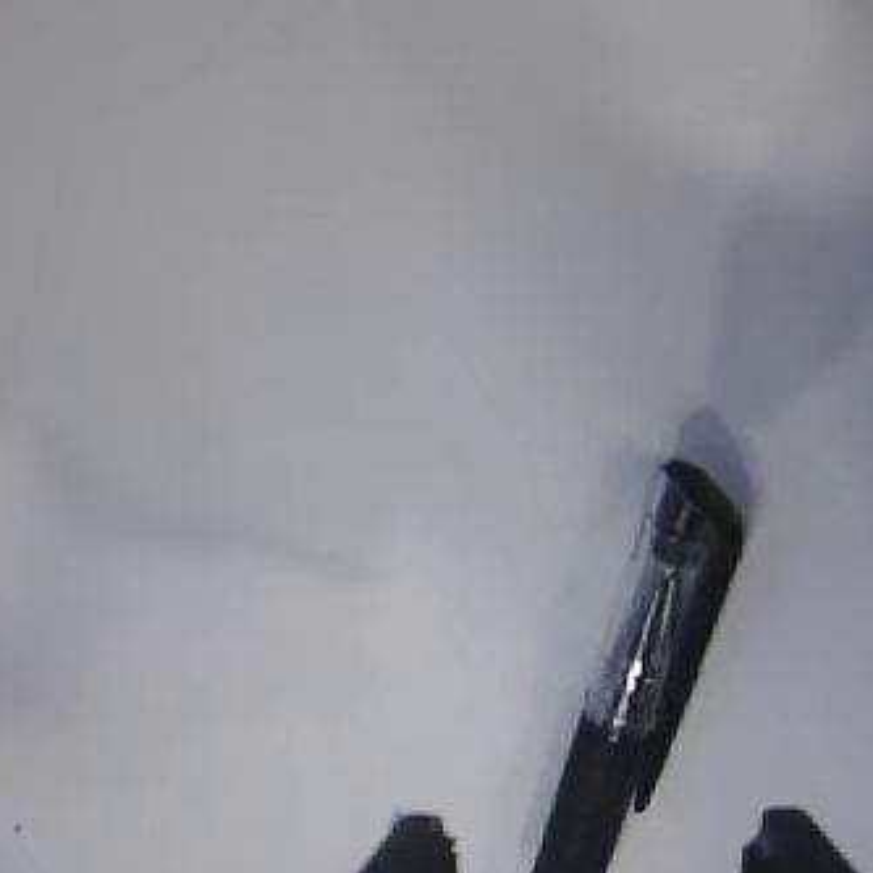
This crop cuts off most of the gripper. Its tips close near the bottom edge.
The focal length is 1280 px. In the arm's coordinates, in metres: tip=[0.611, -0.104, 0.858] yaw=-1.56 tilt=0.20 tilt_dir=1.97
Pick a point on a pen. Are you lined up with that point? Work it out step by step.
Pen: pixel (690, 538)
Going straight down, the gripper lands at: (657, 593)
Offset right in the image ≈ 0.004 m
Offset up in the image ≈ 0.008 m
Image right, in the arm's axes = (cos(yaw), sin(yaw)) = (cos(-1.56), sin(-1.56)) = (0.011, -1.000)
Image up, in the arm's axes = (-sin(yaw), cos(yaw)) = (1.000, 0.011)
Move = offset right × image right + offset up × image up = 0.004 × (0.011, -1.000) + 0.008 × (1.000, 0.011) = (0.008, -0.004) m
Goal = tip + move = (0.611, -0.104) + (0.008, -0.004) = (0.619, -0.108) m
Distance to move = √(0.008² + (-0.004)²) = 0.009 m
Lined up (within 0.02 m)? 0.009 < 0.02, so yes
